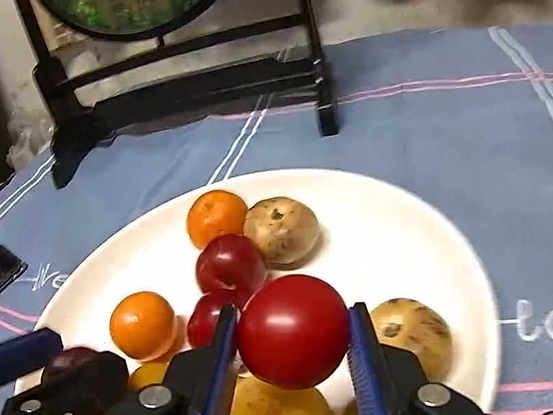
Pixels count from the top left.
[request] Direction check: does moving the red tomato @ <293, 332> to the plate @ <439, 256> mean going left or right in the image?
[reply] right
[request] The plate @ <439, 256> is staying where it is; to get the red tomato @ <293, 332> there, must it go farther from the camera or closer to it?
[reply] farther
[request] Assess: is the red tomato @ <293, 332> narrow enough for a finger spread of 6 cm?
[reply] yes
